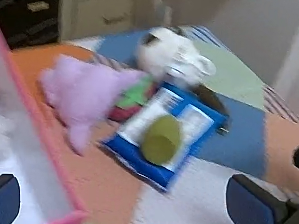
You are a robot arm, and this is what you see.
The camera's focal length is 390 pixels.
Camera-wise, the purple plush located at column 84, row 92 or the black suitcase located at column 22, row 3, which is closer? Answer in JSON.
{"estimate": "purple plush"}
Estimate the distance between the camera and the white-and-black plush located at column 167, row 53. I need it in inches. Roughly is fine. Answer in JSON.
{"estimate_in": 17}
